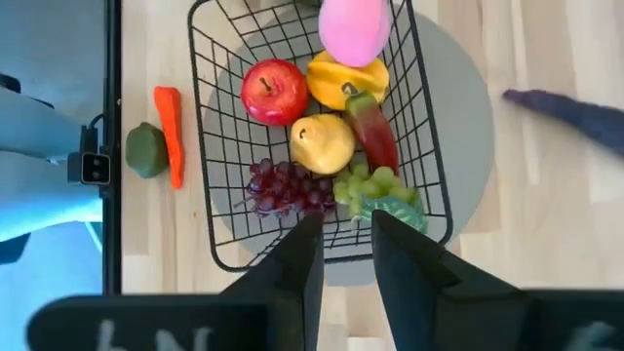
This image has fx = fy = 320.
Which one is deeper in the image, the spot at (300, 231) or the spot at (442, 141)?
The spot at (442, 141)
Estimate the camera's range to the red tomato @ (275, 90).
35.8 cm
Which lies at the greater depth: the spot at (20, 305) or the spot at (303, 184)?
The spot at (20, 305)
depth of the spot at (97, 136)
48.1 cm
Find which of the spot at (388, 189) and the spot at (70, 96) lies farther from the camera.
The spot at (70, 96)
